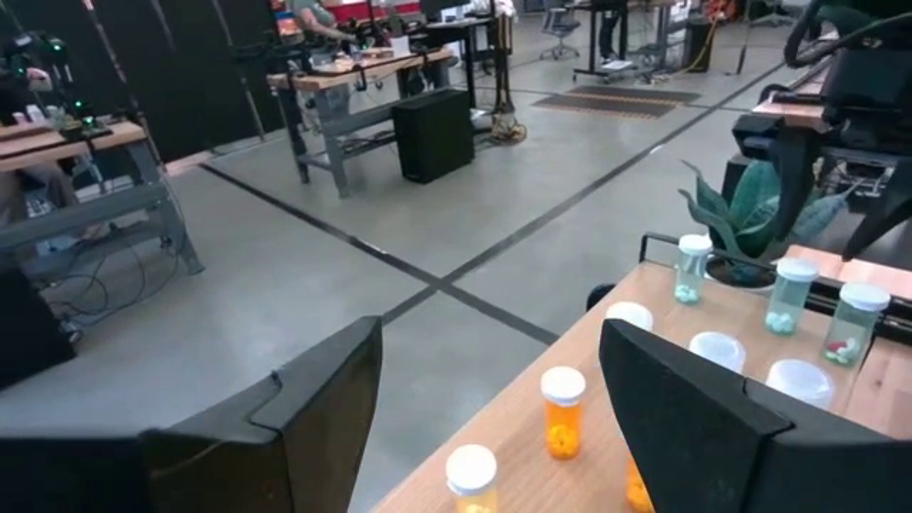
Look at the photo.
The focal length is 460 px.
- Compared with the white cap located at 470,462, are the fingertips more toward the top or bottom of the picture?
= top
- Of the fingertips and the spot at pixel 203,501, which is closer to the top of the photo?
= the fingertips
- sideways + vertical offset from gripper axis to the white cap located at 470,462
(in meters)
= left: 0.004, down: 0.127
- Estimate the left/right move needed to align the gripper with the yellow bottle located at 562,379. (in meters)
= right: 0.053
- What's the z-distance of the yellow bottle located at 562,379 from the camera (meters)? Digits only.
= 0.284
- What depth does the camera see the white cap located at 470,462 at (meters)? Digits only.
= 0.241
